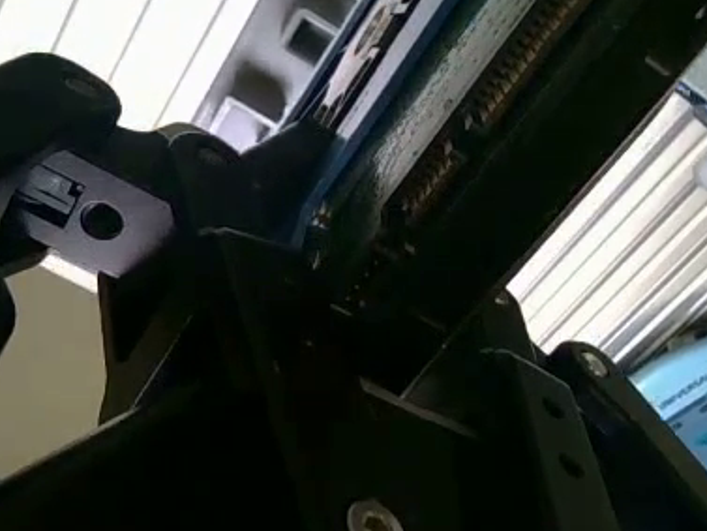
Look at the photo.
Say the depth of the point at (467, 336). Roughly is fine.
The camera is 11 centimeters from the point at (467, 336).
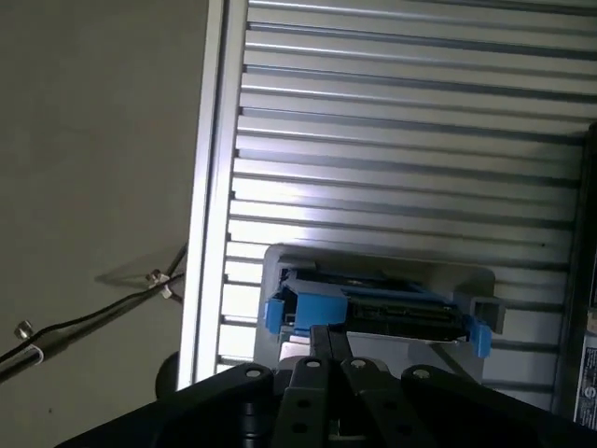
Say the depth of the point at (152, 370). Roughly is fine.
The camera is 121 centimeters from the point at (152, 370).
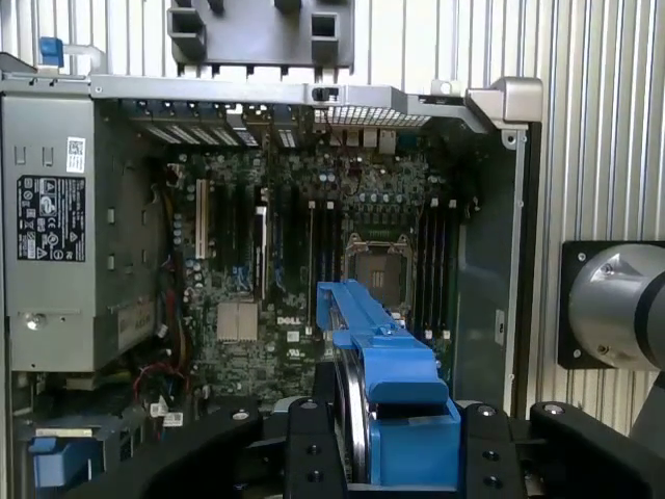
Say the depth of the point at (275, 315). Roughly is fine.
The camera is 46 centimeters from the point at (275, 315).
